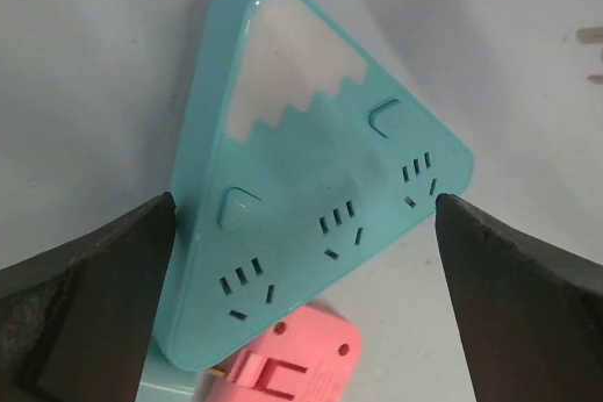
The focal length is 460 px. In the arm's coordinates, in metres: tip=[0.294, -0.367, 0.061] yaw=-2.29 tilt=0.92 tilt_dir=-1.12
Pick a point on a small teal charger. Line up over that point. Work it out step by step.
Small teal charger: at (311, 160)
Where the gripper would land: (286, 201)
Gap right in the image: about 0.008 m
Gap up in the image: about 0.015 m
Image right, in the arm's axes = (cos(yaw), sin(yaw)) = (cos(-2.29), sin(-2.29)) = (-0.659, -0.752)
Image up, in the arm's axes = (-sin(yaw), cos(yaw)) = (0.752, -0.659)
Move = gap right * image right + gap up * image up = 0.008 * (-0.659, -0.752) + 0.015 * (0.752, -0.659) = (0.006, -0.016) m
Target = tip + move = (0.294, -0.367) + (0.006, -0.016) = (0.300, -0.383) m
Length of the move = sqrt(0.006^2 + (-0.016)^2) = 0.017 m
Lined up to begin with (within 0.02 m)? 0.017 < 0.02, so yes
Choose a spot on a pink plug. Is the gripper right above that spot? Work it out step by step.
Pink plug: at (286, 381)
Where the gripper would land: (286, 201)
Gap right in the image: about 0.009 m
Gap up in the image: about -0.081 m
Image right, in the arm's axes = (cos(yaw), sin(yaw)) = (cos(-2.29), sin(-2.29)) = (-0.659, -0.752)
Image up, in the arm's axes = (-sin(yaw), cos(yaw)) = (0.752, -0.659)
Move = gap right * image right + gap up * image up = 0.009 * (-0.659, -0.752) + (-0.081) * (0.752, -0.659) = (-0.067, 0.047) m
Target = tip + move = (0.294, -0.367) + (-0.067, 0.047) = (0.227, -0.320) m
Length of the move = sqrt((-0.067)^2 + 0.047^2) = 0.082 m
Lined up (within 0.02 m)? 0.082 >= 0.02, so no
